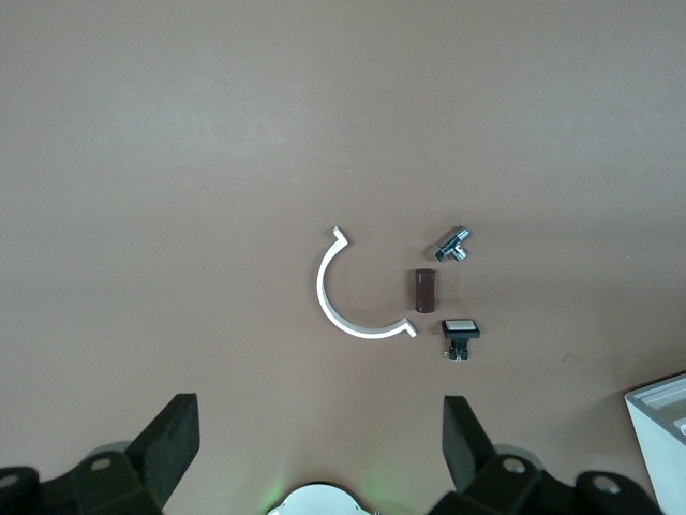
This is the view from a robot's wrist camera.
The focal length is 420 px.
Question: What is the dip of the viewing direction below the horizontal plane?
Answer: 77°

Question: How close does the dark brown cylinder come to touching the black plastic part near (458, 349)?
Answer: 3 cm

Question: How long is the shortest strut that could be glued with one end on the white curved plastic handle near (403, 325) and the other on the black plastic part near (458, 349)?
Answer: 4 cm

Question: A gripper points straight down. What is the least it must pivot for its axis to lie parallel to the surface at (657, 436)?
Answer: 3°

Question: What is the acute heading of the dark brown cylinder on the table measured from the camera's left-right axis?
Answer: 88°

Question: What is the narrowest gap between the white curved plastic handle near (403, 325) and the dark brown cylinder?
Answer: 2 cm

